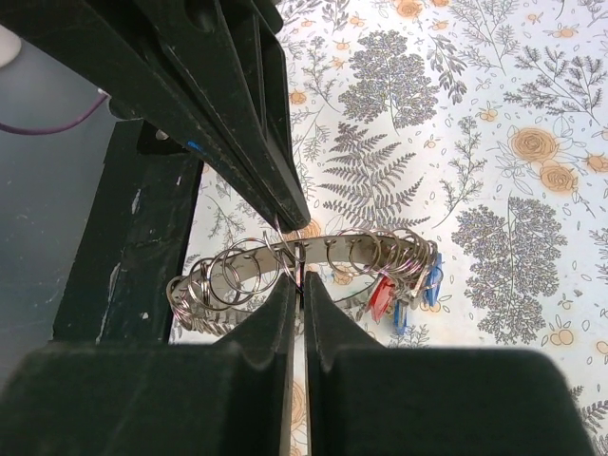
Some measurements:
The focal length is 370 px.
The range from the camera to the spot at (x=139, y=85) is 11 centimetres.
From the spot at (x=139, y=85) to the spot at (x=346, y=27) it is 43 centimetres.
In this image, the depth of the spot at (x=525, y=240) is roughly 31 centimetres.
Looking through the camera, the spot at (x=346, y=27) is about 47 centimetres away.
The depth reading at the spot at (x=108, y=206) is 41 centimetres.
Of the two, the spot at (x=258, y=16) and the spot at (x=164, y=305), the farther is the spot at (x=164, y=305).
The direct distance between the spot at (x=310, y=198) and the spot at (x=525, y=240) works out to 19 centimetres.
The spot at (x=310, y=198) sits 37 centimetres from the camera.
